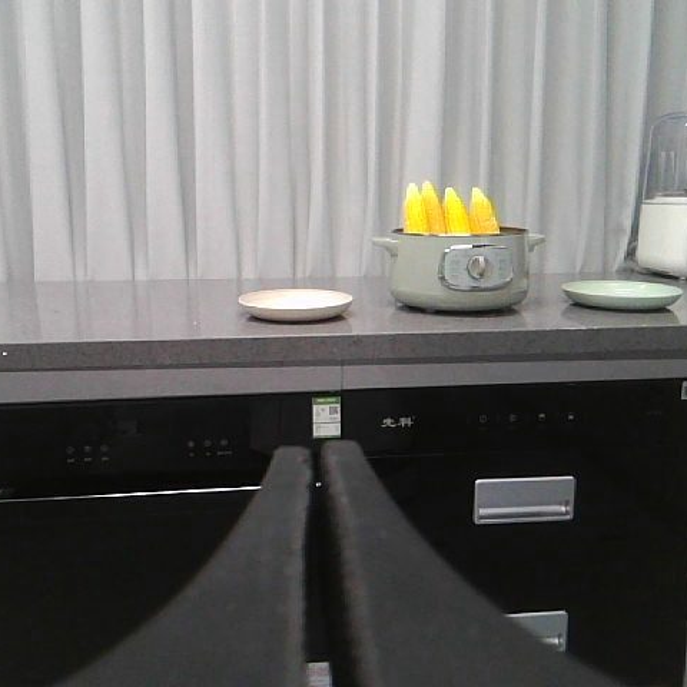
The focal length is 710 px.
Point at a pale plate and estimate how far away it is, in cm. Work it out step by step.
Location: (318, 308)
Endpoints: (241, 305), (348, 305)
Size in pixels = 348 - 241 = 107 px
Physical size: about 17.4 cm
Depth = focal length * physical size / size in pixels = 710 * 17.4 / 107 = 115.5 cm
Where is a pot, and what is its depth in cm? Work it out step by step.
Location: (441, 271)
Endpoints: (458, 236), (459, 310)
Size in pixels = sqrt((459 - 458)^2 + (310 - 236)^2) = 74 px
Physical size: about 12.1 cm
Depth = focal length * physical size / size in pixels = 710 * 12.1 / 74 = 116.1 cm
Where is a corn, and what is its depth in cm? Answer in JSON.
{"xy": [454, 211], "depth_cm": 131.7}
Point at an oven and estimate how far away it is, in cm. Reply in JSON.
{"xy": [553, 490], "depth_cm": 105.9}
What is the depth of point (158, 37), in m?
1.531
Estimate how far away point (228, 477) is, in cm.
108.1
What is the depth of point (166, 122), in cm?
157.5
